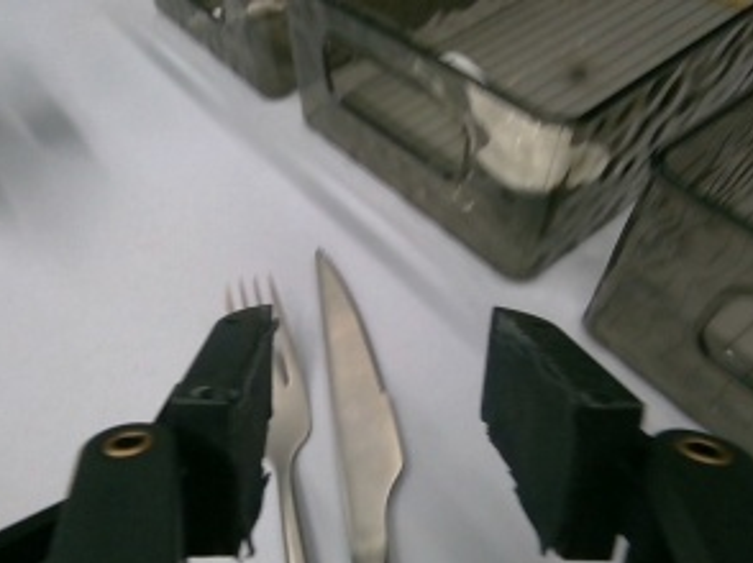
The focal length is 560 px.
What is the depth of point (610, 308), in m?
0.184
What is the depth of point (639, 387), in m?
0.188
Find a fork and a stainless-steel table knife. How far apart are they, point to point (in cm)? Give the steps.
Fork: pixel (290, 426), depth ~ 19.1 cm
Stainless-steel table knife: pixel (367, 441), depth ~ 18.6 cm
Offset in the image plane ~ 2.6 cm
Depth offset = 19.1 - 18.6 = 0.5 cm
Total distance = sqrt(offset in the image plane**2 + depth offset**2) = sqrt(2.6**2 + 0.5**2) = 2.6 cm
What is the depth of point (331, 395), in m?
0.199
